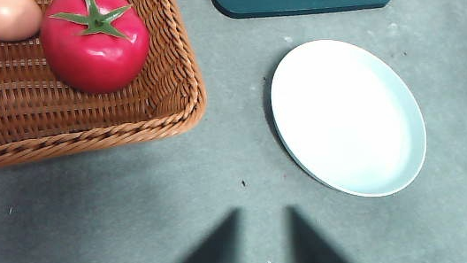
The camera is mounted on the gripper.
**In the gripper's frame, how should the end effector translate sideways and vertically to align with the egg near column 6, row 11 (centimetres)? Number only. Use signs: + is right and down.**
(-20.0, -4.1)

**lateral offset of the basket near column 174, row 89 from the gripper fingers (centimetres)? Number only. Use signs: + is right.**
-7.6

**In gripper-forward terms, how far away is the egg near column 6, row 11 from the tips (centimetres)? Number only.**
21.6

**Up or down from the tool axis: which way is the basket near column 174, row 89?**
down

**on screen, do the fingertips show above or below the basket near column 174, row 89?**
below

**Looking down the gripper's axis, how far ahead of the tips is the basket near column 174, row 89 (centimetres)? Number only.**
21.7

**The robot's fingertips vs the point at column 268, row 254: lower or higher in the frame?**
higher

